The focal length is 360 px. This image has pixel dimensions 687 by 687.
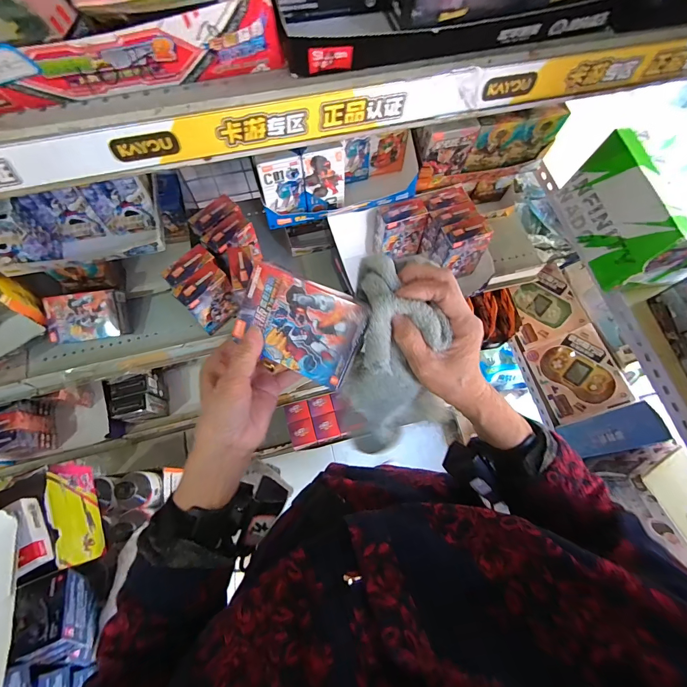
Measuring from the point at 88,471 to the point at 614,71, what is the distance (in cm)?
88.2

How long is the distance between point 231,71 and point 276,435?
1056 millimetres

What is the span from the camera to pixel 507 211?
691mm

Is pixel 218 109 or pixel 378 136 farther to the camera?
pixel 378 136

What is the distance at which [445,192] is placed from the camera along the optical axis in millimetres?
588

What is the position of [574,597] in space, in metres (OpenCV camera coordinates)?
(0.134, 0.147, 0.209)

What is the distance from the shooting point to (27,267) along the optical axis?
499mm

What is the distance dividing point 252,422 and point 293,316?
9.5cm

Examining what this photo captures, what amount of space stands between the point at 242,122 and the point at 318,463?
1172mm

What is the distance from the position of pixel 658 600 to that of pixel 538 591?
0.059m

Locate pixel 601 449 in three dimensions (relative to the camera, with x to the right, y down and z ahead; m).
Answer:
(0.499, 0.205, 0.701)

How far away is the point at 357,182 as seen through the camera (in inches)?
23.48

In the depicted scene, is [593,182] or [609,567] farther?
[593,182]

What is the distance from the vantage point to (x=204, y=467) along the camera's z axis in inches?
11.50

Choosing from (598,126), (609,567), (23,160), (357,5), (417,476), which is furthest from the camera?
(598,126)

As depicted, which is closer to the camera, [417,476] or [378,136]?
[417,476]

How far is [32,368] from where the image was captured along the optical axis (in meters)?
0.580

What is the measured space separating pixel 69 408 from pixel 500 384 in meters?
1.221

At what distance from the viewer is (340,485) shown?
374 mm

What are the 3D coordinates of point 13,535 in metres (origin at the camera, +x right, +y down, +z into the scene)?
(-0.434, 0.252, 0.477)

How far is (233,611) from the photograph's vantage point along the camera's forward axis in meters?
0.236

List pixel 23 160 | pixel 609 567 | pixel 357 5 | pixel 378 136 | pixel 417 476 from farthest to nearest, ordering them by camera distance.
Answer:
1. pixel 378 136
2. pixel 417 476
3. pixel 357 5
4. pixel 23 160
5. pixel 609 567

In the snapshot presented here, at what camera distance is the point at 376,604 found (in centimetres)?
22.3
